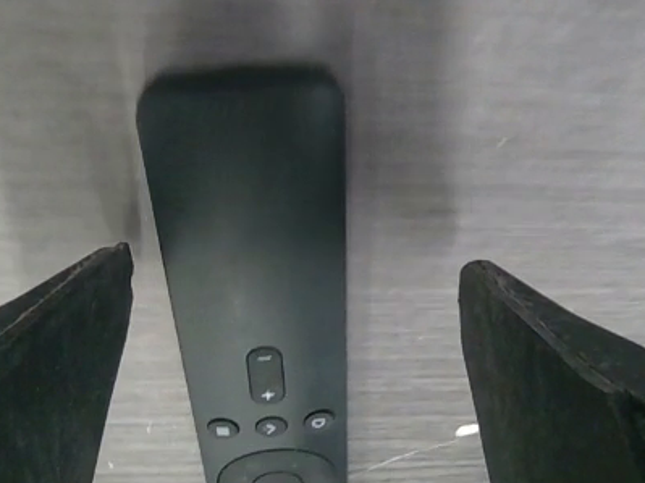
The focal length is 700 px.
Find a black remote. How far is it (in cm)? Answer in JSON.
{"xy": [243, 126], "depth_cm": 13.2}
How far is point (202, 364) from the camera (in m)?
0.164
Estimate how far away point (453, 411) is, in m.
0.197
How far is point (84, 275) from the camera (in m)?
0.123
